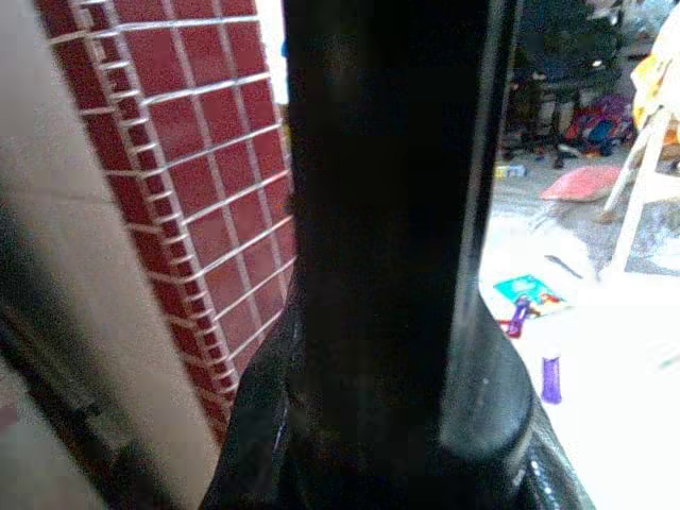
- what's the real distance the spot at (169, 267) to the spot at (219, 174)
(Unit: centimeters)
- About 10 centimeters apart.
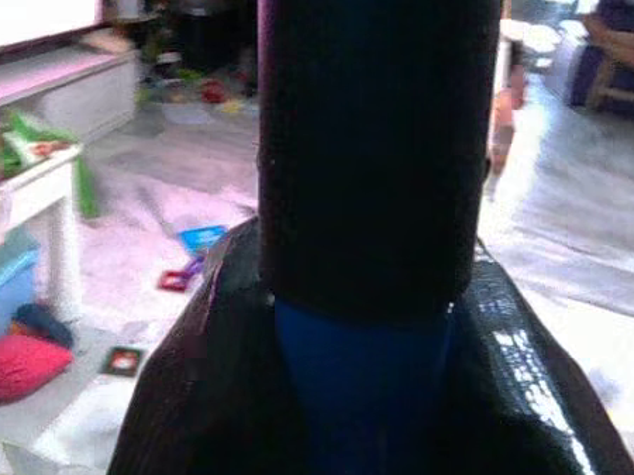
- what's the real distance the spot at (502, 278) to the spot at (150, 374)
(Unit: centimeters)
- About 4 centimeters apart.
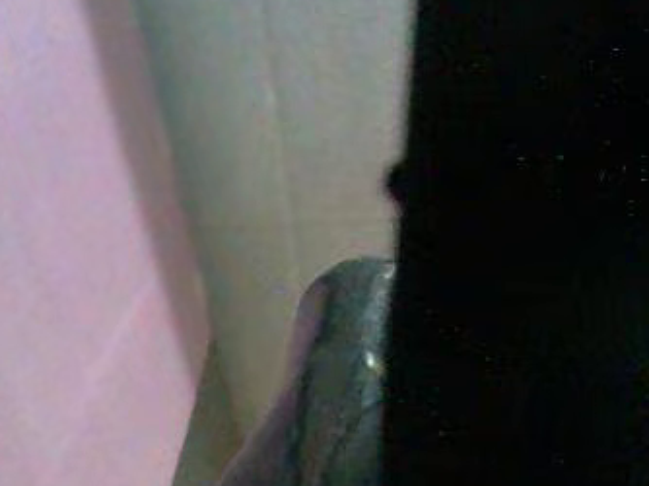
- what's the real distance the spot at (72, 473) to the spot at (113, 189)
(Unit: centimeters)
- About 20 centimeters apart.
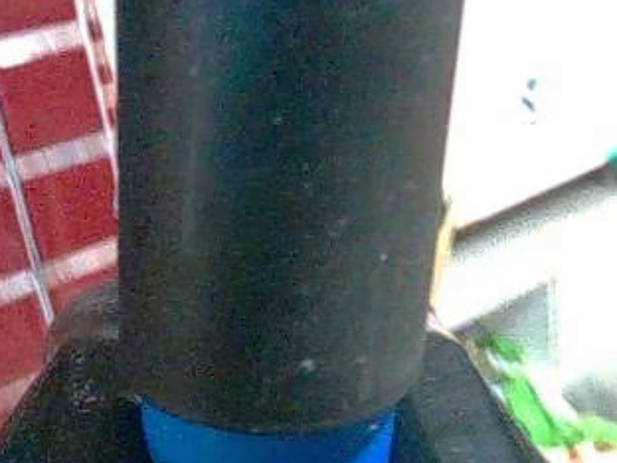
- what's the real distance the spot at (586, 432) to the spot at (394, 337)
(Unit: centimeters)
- About 91 centimeters apart.
